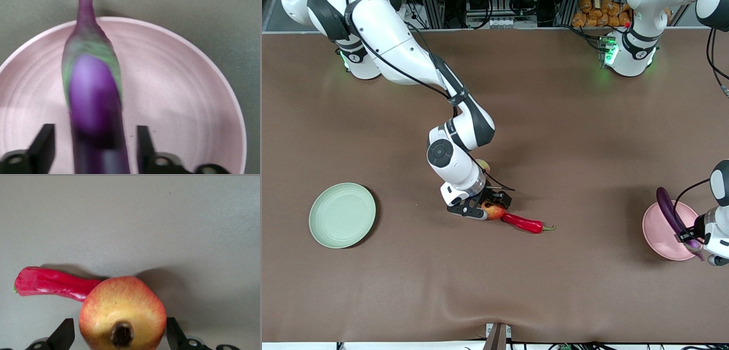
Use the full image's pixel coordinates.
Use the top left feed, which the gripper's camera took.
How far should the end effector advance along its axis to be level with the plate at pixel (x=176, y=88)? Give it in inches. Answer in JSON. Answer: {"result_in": 1.6}
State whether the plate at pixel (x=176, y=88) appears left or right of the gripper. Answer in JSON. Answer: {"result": "right"}
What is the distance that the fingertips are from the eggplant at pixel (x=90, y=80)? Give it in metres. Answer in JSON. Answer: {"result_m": 0.053}
